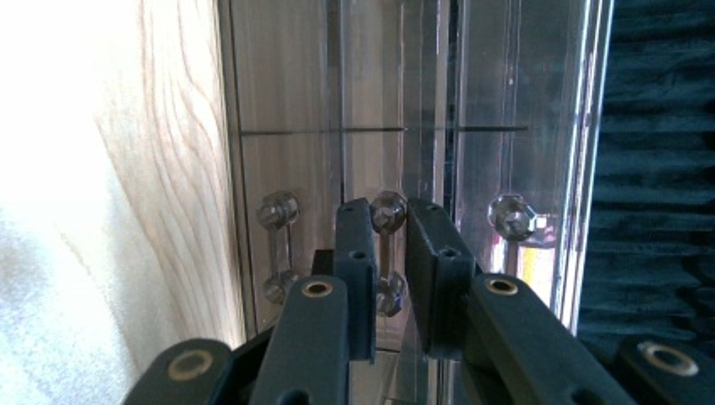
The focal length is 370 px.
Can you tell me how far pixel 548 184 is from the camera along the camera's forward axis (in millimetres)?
98

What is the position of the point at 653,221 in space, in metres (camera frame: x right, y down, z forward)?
(1.304, 0.087, 1.598)

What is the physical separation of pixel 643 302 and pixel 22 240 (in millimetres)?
2172

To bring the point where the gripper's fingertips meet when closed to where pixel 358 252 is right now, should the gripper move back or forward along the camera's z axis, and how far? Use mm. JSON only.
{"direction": "back", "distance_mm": 39}

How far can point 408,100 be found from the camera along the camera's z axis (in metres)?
0.102

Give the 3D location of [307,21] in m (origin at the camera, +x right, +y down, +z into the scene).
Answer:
(-0.014, -0.051, 0.103)

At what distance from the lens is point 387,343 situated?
4.09 inches

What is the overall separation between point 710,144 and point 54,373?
2.063m

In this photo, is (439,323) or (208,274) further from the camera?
(208,274)

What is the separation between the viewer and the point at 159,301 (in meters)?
0.092

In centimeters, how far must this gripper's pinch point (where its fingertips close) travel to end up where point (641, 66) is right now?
189.4

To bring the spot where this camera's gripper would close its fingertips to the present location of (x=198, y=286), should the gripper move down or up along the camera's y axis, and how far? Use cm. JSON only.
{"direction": "down", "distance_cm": 1.8}

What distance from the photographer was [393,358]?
10.5 cm

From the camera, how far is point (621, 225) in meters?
1.640

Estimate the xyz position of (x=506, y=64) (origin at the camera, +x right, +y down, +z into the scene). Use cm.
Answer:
(3.9, -3.6, 9.5)

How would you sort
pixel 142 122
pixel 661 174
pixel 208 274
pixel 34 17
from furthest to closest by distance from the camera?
1. pixel 661 174
2. pixel 208 274
3. pixel 142 122
4. pixel 34 17

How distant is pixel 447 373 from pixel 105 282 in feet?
0.289

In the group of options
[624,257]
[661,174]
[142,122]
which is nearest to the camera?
[142,122]

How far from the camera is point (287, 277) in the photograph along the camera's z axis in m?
0.099

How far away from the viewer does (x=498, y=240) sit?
0.088 m

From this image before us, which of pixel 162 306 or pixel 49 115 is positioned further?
pixel 162 306

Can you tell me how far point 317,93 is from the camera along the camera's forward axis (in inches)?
4.20

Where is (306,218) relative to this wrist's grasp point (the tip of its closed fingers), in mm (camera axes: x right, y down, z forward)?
(-25, -1, 2)

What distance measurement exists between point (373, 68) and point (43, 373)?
99mm

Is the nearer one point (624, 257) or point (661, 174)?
point (661, 174)

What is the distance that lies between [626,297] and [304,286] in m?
2.110
